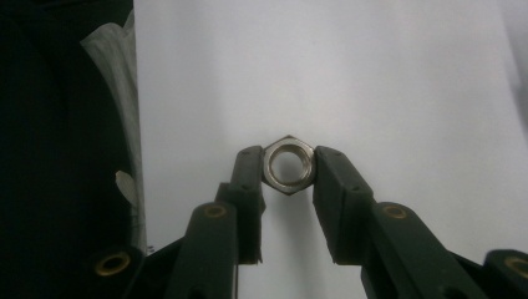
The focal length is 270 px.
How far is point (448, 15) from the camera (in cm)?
13.5
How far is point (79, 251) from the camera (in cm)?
15.0
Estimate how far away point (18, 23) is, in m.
0.159
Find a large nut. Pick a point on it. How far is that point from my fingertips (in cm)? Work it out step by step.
Where the fingertips would meet: pixel (284, 165), depth: about 11.2 cm
Large nut: pixel (288, 145), depth: about 9.5 cm
Forward = object depth - fingertip depth = 9.5 - 11.2 = -1.7 cm
Right of the fingertips: about 0.0 cm
Down from the fingertips: about -0.8 cm
Straight-line distance = sqrt(forward^2 + right^2 + down^2) = sqrt((-1.7)^2 + 0.0^2 + (-0.8)^2) = 1.9 cm
